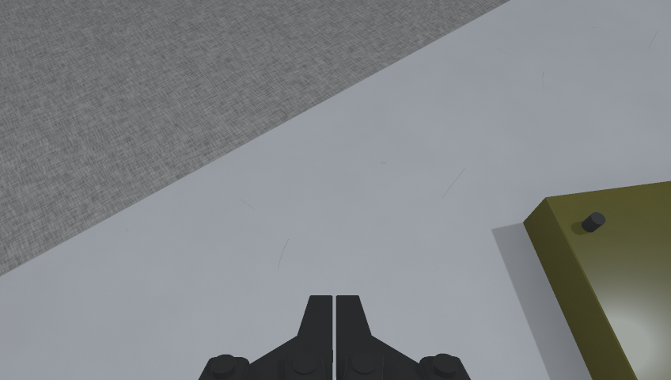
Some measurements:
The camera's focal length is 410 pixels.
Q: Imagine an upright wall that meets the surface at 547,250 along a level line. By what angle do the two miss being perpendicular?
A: 90 degrees
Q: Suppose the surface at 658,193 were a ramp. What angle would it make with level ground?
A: 0 degrees
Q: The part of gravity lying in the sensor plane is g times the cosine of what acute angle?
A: 58 degrees
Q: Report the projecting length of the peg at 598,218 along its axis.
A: 8mm
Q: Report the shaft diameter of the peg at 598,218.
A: 6mm
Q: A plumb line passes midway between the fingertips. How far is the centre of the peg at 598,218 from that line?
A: 127mm
